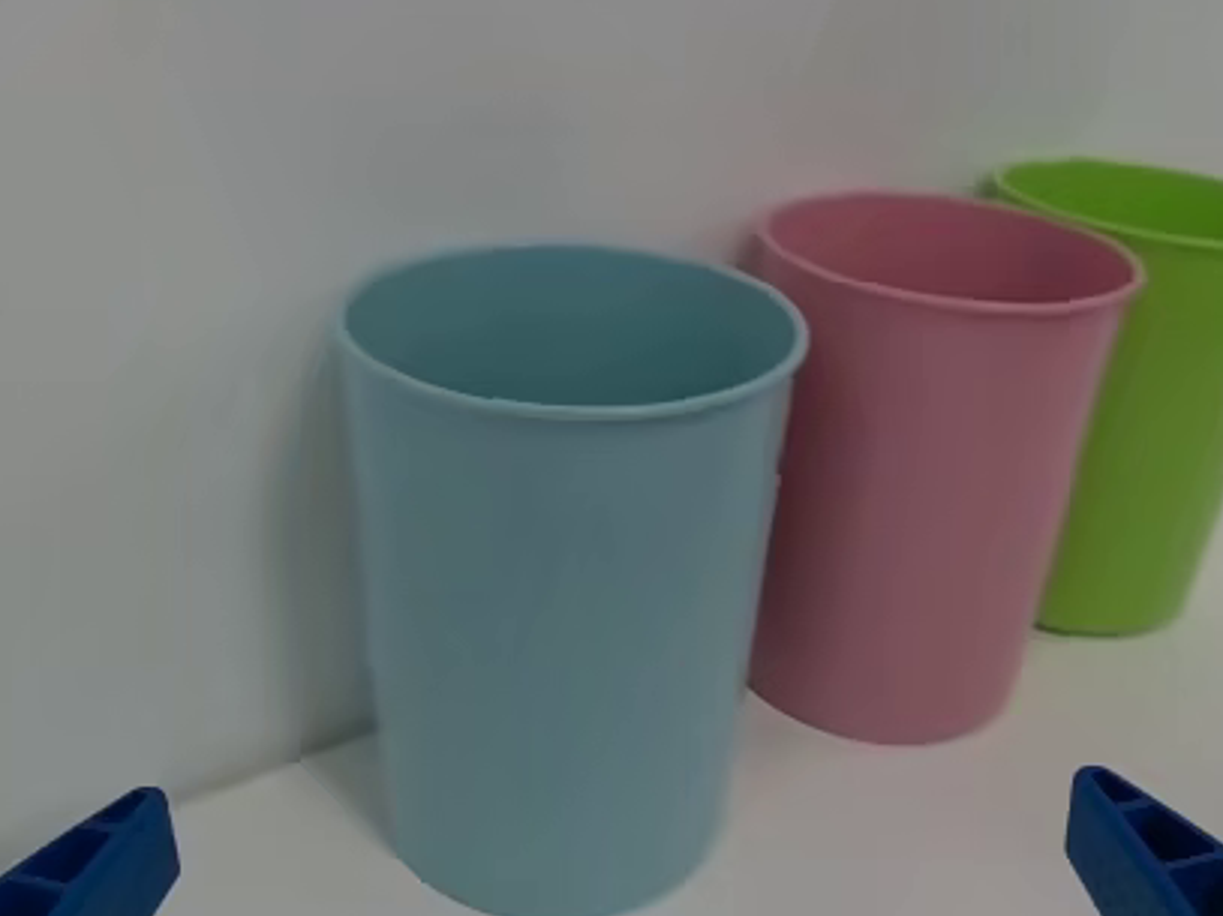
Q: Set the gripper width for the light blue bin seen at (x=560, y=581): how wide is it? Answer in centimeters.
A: 14.5cm.
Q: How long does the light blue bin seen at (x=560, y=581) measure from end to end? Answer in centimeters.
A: 26.6cm.
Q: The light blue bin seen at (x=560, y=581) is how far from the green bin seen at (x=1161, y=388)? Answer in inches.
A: 13.6in.
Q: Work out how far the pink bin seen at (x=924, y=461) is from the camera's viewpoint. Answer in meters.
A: 0.486m.
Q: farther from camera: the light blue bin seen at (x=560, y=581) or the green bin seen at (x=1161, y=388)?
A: The green bin.
